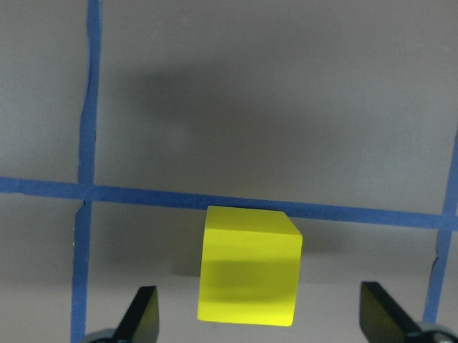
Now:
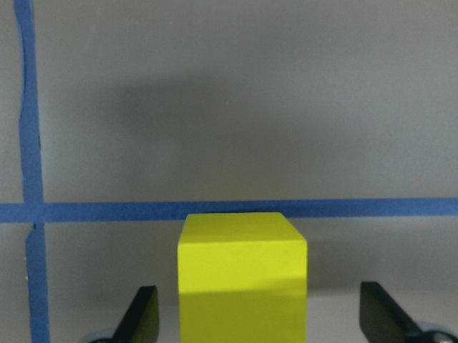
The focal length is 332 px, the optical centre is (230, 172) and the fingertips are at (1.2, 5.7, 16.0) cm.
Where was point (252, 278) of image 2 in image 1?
[258, 260]
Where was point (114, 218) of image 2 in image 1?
[148, 202]
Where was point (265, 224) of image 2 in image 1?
[271, 219]
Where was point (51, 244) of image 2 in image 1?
[96, 219]
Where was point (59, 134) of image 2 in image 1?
[111, 131]
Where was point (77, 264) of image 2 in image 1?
[114, 237]
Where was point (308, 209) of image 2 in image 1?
[306, 211]
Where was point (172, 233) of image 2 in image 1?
[195, 220]
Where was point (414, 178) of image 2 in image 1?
[397, 194]
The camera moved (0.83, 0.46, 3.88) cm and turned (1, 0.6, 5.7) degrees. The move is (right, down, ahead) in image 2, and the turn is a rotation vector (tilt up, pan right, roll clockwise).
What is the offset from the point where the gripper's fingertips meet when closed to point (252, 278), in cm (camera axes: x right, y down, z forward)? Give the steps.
Same point in image 1: (258, 260)
Lens distortion: small
With the camera's turn undone = (258, 260) rotated by (-1, -0.6, -5.7) degrees = (264, 263)
Shift in y = 263 − 278 = -15 px
Pixels from centre = 263 − 172 = 91 px
Depth = (focal length × move down − pixels from centre × move ahead) / shift = (332 × 0.46 − 91 × 3.88) / (-15) = (152.72 − 353.08) / (-15) = -200.36 / (-15) = 13.4 cm
Right of the camera = (x − centre x) × depth / focal length = (252 − 230) × 13.4 / 332 = 0.9 cm
Down from the camera = (y − centre y) × depth / focal length = (278 − 172) × 13.4 / 332 = 4.3 cm
From the fingertips = (right, down, depth) − fingertips = (0.9, 4.3, 13.4) − (1.2, 5.7, 16.0) = (-0.3, -1.4, -2.6) cm
Between the fingers? no
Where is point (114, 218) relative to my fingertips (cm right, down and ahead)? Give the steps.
Same point in image 1: (148, 202)
Lens distortion: small
With the camera's turn undone = (148, 202) rotated by (-1, -0.6, -5.7) degrees = (148, 216)
Shift in x = 148 − 114 = 34 px
Pixels from centre = 148 − 230 = -82 px
Depth = (focal length × move right − pixels from centre × move ahead) / shift = (332 × 0.83 − (-82) × 3.88) / 34 = (275.56 − (-318.16)) / 34 = 593.72 / 34 = 17.5 cm
Right of the camera = (x − centre x) × depth / focal length = (114 − 230) × 17.5 / 332 = -6.1 cm
Down from the camera = (y − centre y) × depth / focal length = (218 − 172) × 17.5 / 332 = 2.4 cm
From the fingertips = (right, down, depth) − fingertips = (-6.1, 2.4, 17.5) − (1.2, 5.7, 16.0) = (-7.3, -3.3, 1.5) cm
Between the fingers? no
